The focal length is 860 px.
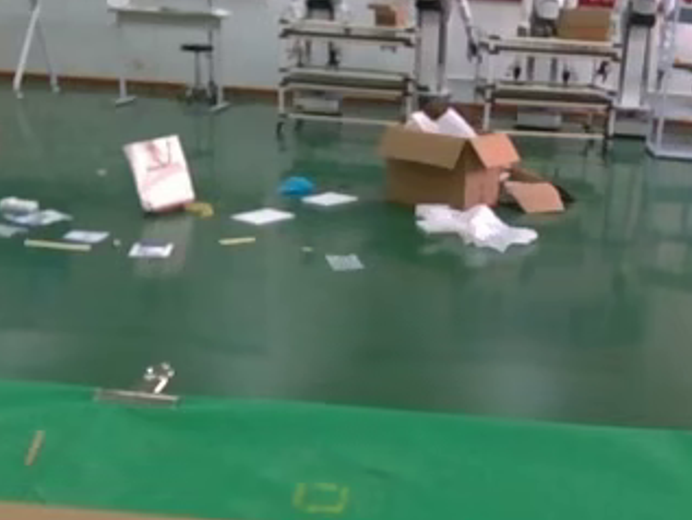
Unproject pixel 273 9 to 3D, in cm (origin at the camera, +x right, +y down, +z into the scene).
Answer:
(-47.8, -171.4, 603.5)

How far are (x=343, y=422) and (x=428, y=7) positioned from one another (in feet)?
16.760

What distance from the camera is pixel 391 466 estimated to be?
2.001 feet

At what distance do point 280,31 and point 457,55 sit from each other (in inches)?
46.72

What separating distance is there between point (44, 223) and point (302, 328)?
1521 millimetres

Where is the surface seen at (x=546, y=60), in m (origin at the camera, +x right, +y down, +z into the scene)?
(1.364, -1.359, 5.716)

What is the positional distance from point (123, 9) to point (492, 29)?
256.7 cm

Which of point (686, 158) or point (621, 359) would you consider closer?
point (621, 359)

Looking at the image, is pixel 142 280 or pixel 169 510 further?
pixel 142 280

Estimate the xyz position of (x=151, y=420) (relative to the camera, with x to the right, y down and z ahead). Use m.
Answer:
(-0.145, 0.122, 0.672)

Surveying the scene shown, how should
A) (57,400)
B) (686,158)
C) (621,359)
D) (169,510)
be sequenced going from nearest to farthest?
(169,510) < (57,400) < (621,359) < (686,158)

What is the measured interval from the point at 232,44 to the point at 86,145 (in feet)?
4.924

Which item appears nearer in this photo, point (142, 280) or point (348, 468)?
point (348, 468)

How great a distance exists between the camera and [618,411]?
240.5 centimetres

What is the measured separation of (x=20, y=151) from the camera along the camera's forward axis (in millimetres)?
5049

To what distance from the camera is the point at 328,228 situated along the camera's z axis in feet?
12.958

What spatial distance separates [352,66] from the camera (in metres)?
5.903

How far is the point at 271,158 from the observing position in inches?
203.75

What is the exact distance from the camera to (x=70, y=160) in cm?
490.7

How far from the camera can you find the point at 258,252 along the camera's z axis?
362.0 cm

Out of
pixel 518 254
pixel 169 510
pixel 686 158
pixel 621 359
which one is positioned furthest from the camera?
pixel 686 158

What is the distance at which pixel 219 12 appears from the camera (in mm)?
6186

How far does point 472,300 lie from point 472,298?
26 millimetres
